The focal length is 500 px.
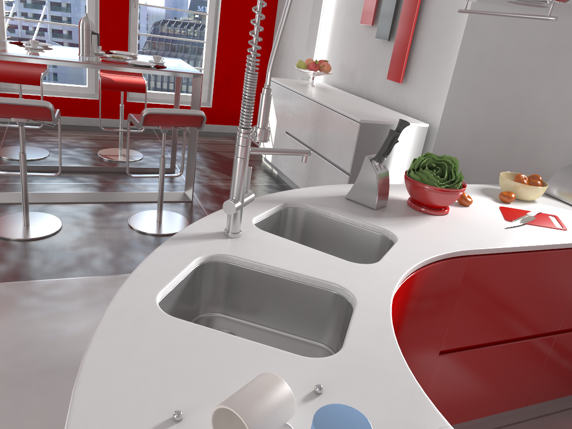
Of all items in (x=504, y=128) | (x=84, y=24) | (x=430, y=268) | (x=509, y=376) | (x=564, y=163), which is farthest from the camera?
(x=84, y=24)

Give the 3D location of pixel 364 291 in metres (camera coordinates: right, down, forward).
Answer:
(0.19, 0.19, 1.22)

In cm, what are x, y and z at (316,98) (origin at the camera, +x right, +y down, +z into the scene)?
(25, -97, 412)

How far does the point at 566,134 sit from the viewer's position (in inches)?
101

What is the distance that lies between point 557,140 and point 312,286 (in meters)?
2.01

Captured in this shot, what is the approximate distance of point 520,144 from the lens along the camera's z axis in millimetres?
2823

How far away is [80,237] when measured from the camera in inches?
123

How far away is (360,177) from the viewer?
5.88 ft

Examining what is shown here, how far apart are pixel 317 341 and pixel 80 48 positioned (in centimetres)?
310

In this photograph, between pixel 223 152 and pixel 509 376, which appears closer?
pixel 509 376

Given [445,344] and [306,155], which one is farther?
[445,344]

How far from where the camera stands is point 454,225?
1.76 m

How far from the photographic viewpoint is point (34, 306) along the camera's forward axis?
2.41 m

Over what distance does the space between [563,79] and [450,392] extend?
1757 mm

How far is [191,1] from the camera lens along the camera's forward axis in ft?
18.5

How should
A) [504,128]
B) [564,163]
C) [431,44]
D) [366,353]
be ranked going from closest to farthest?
[366,353], [564,163], [504,128], [431,44]

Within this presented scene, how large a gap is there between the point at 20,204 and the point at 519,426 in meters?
3.28

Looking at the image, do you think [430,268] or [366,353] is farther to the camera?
[430,268]

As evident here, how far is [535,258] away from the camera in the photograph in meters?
1.72

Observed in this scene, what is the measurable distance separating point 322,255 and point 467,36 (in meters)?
2.43

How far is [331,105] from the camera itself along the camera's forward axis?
12.7ft

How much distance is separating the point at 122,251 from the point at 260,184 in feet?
5.90

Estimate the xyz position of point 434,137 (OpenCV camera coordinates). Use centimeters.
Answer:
(113, -59, 377)
